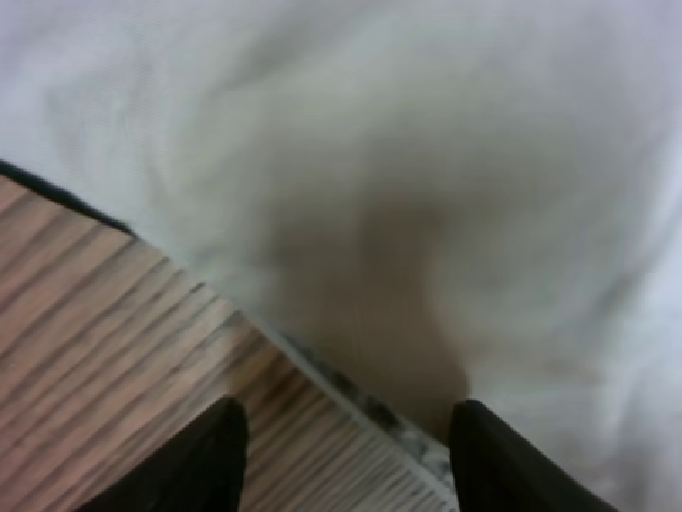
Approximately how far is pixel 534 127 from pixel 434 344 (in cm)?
5.8

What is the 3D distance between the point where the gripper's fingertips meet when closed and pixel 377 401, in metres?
0.030

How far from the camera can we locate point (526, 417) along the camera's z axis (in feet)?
0.403

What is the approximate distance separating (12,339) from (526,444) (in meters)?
0.127

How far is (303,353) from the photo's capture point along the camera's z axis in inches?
4.81

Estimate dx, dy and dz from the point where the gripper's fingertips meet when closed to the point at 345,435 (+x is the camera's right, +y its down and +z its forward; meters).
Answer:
(0.000, 0.014, 0.030)

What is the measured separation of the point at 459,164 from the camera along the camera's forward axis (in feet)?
0.354

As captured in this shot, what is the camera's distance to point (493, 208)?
0.361 ft

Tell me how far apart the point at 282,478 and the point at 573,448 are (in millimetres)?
80

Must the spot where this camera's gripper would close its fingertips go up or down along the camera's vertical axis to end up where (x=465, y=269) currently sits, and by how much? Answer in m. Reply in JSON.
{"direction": "up", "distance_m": 0.031}

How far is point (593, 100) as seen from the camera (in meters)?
0.110

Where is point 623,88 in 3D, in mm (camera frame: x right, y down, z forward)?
(69, -41, 110)

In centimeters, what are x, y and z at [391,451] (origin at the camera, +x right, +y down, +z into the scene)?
(1.4, 5.3, 12.5)

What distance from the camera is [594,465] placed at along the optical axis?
12.4 cm

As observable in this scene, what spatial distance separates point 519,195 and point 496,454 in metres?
0.064

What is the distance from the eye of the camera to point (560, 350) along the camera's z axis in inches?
4.63

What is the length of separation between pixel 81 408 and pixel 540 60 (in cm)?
14.7

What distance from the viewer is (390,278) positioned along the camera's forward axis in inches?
4.42

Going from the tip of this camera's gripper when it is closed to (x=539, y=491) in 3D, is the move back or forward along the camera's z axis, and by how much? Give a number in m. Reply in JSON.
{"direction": "back", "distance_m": 0.037}

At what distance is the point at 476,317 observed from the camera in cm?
11.4

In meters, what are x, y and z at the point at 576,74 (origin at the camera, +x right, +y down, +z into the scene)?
(0.056, -0.043, 0.109)

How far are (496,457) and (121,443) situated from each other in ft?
0.337
